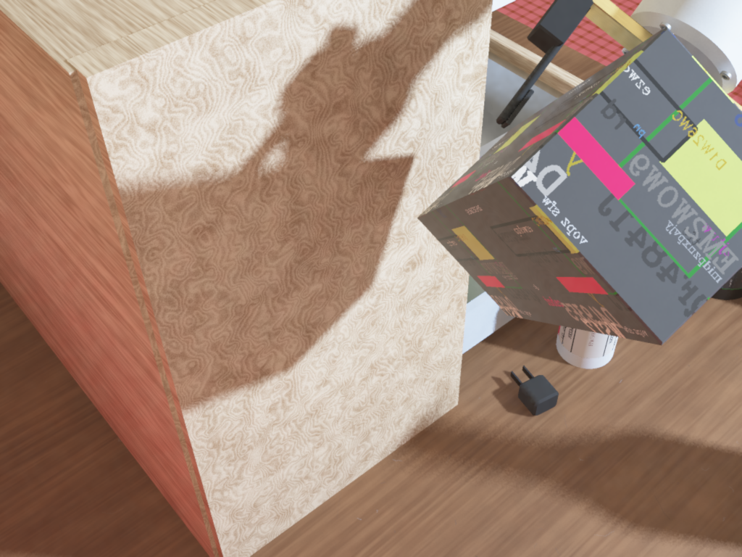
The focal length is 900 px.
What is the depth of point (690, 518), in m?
0.71
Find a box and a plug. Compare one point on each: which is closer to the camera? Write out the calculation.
Box: pixel (607, 201), depth ≈ 29.9 cm
Plug: pixel (536, 392), depth ≈ 77.2 cm
Depths: 29.9 < 77.2
Closer: box
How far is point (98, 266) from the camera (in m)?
0.51
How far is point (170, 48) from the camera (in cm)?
38.9
